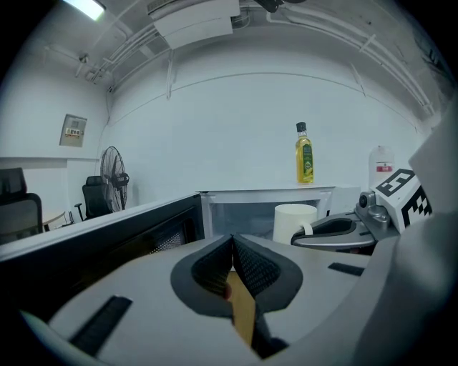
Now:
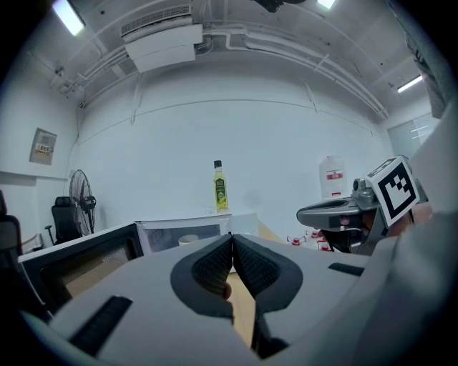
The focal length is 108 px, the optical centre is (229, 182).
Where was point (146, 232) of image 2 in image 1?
[211, 208]
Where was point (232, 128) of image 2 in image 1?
[281, 102]
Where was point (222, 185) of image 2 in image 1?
[309, 153]
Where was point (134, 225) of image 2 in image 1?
[198, 197]
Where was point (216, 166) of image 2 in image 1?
[299, 129]
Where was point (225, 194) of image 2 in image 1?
[312, 165]
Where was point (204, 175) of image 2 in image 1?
[251, 152]
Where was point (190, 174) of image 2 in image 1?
[236, 150]
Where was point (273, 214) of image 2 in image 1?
hidden
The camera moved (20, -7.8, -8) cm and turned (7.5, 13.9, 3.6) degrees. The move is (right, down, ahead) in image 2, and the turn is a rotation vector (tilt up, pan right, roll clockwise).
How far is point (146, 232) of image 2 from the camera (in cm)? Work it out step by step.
Match in image 1: (211, 208)
Lens distortion: too large to triangulate
Estimated depth ≈ 31.1 cm
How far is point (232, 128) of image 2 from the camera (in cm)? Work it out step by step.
Match in image 1: (281, 102)
Lens distortion: too large to triangulate
Estimated depth ≈ 109.3 cm
